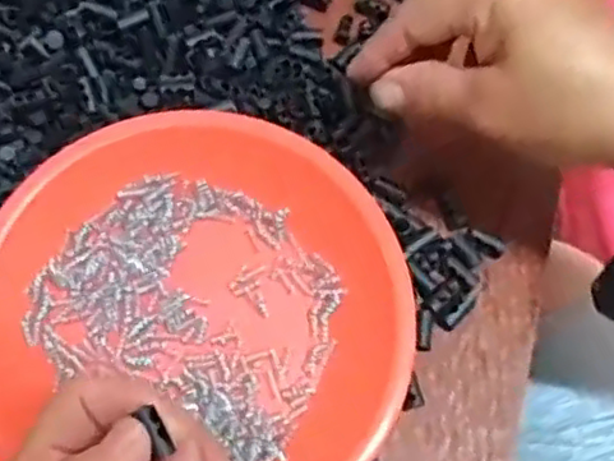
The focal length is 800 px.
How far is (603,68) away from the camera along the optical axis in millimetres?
297

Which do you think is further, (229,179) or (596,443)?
(596,443)

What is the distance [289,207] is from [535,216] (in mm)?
120

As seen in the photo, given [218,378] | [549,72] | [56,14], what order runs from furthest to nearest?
[56,14] > [218,378] > [549,72]

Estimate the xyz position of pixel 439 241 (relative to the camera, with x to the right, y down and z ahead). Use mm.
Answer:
(64, 6, 391)

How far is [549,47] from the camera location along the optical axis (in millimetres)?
301

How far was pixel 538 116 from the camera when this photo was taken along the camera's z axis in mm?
308

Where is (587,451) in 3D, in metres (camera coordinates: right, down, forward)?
(0.154, 0.121, 0.439)

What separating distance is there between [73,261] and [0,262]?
33mm

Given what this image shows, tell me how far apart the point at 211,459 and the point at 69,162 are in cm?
16.8

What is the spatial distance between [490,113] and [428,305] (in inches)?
4.04

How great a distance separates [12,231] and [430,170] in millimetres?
205

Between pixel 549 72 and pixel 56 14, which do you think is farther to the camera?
pixel 56 14

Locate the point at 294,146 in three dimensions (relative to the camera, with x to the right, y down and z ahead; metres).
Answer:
(-0.006, -0.039, 0.378)

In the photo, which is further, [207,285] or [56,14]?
[56,14]

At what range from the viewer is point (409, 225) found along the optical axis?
396 mm

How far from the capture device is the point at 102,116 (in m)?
0.402

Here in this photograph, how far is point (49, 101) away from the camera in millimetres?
406

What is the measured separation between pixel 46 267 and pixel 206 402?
99 mm

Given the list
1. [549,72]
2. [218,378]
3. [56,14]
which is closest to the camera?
[549,72]

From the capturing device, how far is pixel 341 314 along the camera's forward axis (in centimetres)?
36.9

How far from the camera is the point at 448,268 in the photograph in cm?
38.5

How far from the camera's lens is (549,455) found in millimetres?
446
